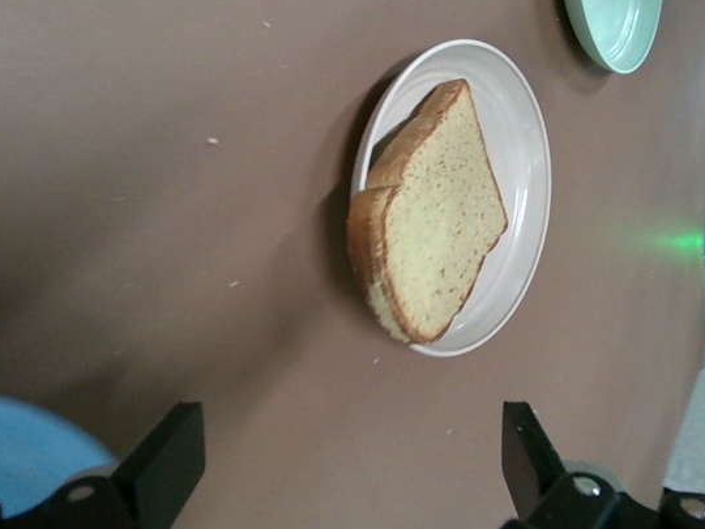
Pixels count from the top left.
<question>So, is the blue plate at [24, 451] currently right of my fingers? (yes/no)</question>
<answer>no</answer>
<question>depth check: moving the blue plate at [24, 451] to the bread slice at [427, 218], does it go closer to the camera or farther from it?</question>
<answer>farther</answer>
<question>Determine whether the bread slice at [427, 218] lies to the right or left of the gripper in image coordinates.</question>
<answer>right</answer>
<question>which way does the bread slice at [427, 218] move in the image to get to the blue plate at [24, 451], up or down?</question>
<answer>down</answer>
